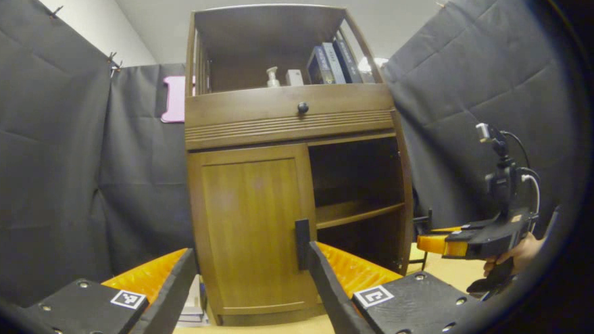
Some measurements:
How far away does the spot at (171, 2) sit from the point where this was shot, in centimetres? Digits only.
80.3
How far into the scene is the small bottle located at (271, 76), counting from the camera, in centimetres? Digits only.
37.4
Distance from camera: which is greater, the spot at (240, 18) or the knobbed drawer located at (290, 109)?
spot at (240, 18)
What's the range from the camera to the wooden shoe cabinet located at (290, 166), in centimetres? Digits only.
23.6
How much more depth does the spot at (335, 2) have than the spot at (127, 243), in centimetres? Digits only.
76.7
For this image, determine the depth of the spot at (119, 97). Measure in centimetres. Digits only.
38.9
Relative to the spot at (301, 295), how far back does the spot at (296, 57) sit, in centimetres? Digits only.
21.5
